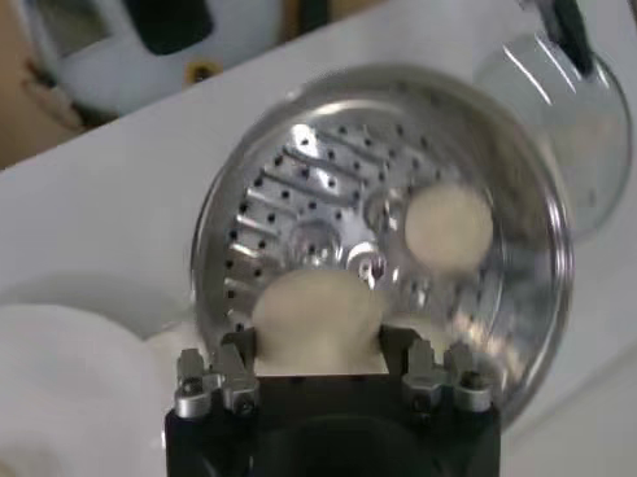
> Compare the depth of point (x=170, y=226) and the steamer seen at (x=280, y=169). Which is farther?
point (x=170, y=226)
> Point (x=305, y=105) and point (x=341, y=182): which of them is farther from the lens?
point (x=341, y=182)
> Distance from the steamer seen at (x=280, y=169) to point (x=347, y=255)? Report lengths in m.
approximately 0.094 m
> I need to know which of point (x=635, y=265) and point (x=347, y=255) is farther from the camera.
point (x=635, y=265)
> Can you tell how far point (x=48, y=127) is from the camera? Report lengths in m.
approximately 1.097 m
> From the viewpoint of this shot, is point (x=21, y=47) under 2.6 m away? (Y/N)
Y
